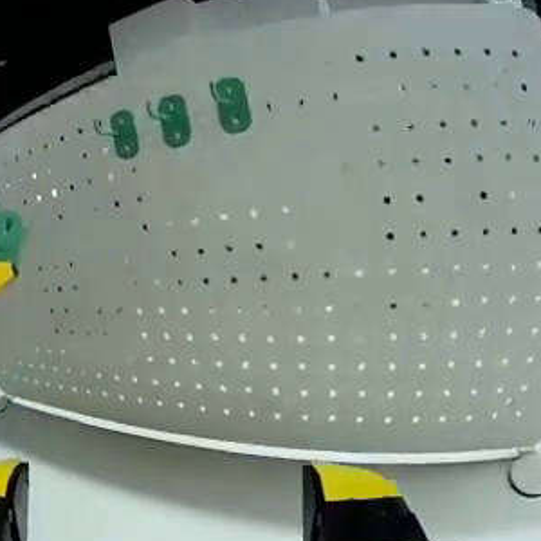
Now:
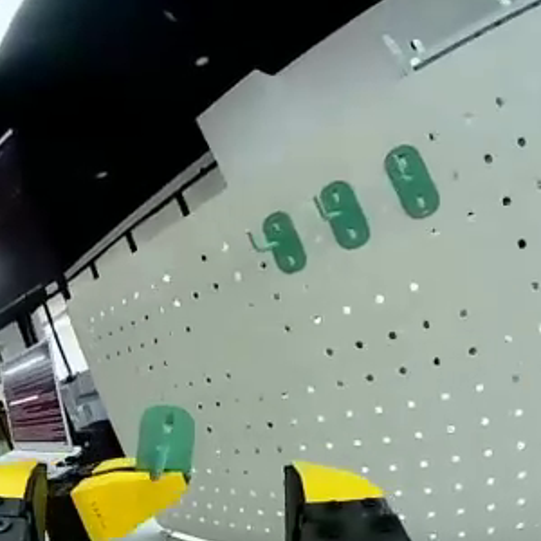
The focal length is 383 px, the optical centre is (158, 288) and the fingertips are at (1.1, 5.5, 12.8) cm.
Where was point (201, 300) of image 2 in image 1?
[52, 173]
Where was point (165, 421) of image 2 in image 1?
[4, 226]
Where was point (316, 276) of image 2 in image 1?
[145, 163]
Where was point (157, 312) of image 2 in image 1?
[17, 182]
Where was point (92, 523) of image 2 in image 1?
out of view
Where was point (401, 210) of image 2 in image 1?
[218, 124]
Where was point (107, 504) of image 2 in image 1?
out of view
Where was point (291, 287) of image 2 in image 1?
[124, 170]
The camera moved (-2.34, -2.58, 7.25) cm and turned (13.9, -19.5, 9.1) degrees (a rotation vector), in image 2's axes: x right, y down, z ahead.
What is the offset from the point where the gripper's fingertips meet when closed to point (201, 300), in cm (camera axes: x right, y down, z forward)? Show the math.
Match in image 1: (52, 173)
Lens distortion: too large to triangulate
Estimated depth ≈ 33.5 cm
Right of the camera = (x - centre x) × depth / focal length = (201 - 158) × 33.5 / 383 = 3.8 cm
Down from the camera = (y - centre y) × depth / focal length = (300 - 288) × 33.5 / 383 = 1.0 cm
Offset = (right, down, depth) - fingertips = (3.8, 1.0, 33.5) - (1.1, 5.5, 12.8) = (2.7, -4.5, 20.7) cm
Between the fingers? no
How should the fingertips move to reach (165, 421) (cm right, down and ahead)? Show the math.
Match in image 1: (4, 226)
Lens distortion: too large to triangulate
Estimated depth ≈ 16.5 cm
Right of the camera ≈ 0.3 cm
Down from the camera ≈ 6.0 cm
Offset = (right, down, depth) - fingertips = (0.3, 6.0, 16.5) - (1.1, 5.5, 12.8) = (-0.8, 0.5, 3.7) cm
Between the fingers? no
